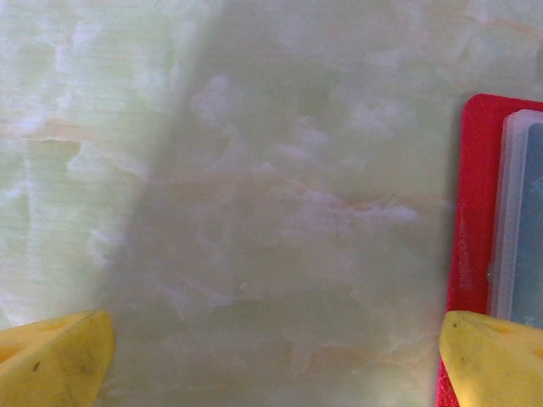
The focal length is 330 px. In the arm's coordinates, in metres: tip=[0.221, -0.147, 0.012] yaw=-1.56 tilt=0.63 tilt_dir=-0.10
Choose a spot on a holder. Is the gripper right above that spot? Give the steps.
Holder: pixel (471, 212)
Spot straight below the gripper: (274, 305)
Offset right in the picture ≈ 0.059 m
Offset up in the picture ≈ 0.028 m
Picture right, in the arm's axes = (cos(yaw), sin(yaw)) = (cos(-1.56), sin(-1.56)) = (0.011, -1.000)
Picture up, in the arm's axes = (-sin(yaw), cos(yaw)) = (1.000, 0.011)
Move = offset right * picture right + offset up * picture up = 0.059 * (0.011, -1.000) + 0.028 * (1.000, 0.011) = (0.029, -0.059) m
Goal = tip + move = (0.221, -0.147) + (0.029, -0.059) = (0.250, -0.206) m
Distance to move = sqrt(0.029^2 + (-0.059)^2) = 0.066 m
Lined up (within 0.02 m)? 0.066 >= 0.02, so no
